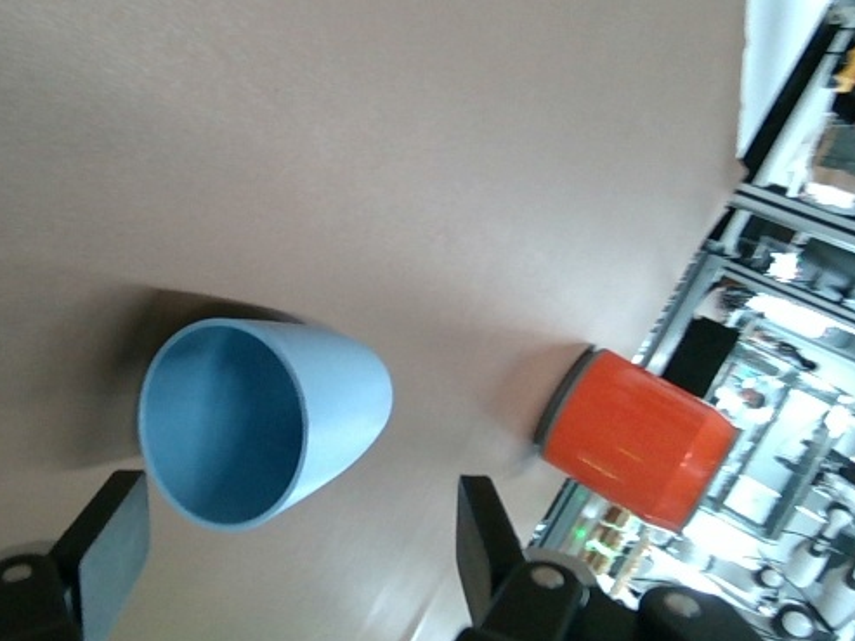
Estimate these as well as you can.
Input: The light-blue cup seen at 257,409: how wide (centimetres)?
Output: Edge to edge, the light-blue cup seen at 257,409 spans 7.2 cm.
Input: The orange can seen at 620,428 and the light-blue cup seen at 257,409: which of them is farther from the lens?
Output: Comparing how far the orange can seen at 620,428 and the light-blue cup seen at 257,409 are from the camera, the farther is the orange can.
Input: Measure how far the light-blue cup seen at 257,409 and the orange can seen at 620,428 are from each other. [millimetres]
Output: Measured in 3D, the distance from the light-blue cup seen at 257,409 to the orange can seen at 620,428 is 693 mm.
